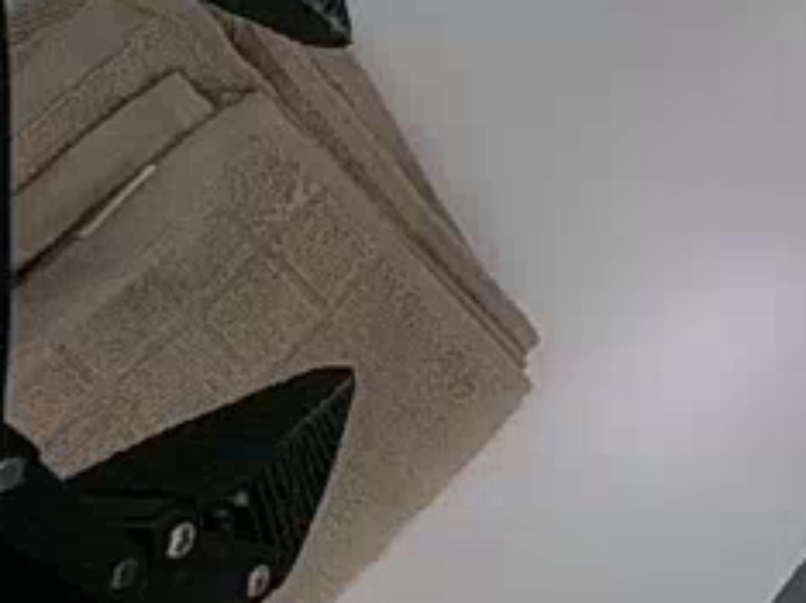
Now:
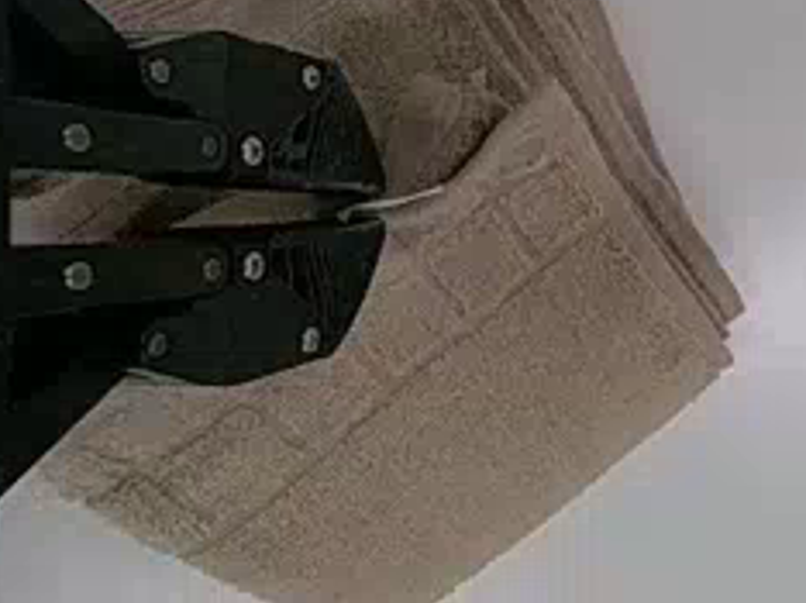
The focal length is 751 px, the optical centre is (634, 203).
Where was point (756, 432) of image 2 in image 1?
[572, 468]
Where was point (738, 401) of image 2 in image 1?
[551, 439]
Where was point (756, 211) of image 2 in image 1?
[548, 256]
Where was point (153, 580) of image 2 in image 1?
out of view
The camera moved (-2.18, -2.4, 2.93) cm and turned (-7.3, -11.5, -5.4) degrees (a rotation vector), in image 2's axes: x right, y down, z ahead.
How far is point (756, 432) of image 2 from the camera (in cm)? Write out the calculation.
Match in image 1: (572, 468)
Lens distortion: small
Without the rotation = (572, 468) rotated by (7.3, 11.5, 5.4) degrees = (703, 365)
Shift in y = 365 - 432 = -67 px
Pixels from centre = 365 - 203 = 162 px
Depth = (focal length * move down - pixels from centre * move ahead) / shift = (751 * (-2.4) - 162 * 2.93) / (-67) = (-1802.4 - 474.66) / (-67) = -2277.06 / (-67) = 34.0 cm
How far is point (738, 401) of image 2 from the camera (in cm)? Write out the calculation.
Match in image 1: (551, 439)
Lens distortion: small
Without the rotation = (551, 439) rotated by (7.3, 11.5, 5.4) degrees = (686, 335)
Shift in y = 335 - 401 = -66 px
Pixels from centre = 335 - 203 = 132 px
Depth = (focal length * move down - pixels from centre * move ahead) / shift = (751 * (-2.4) - 132 * 2.93) / (-66) = (-1802.4 - 386.76) / (-66) = -2189.16 / (-66) = 33.2 cm
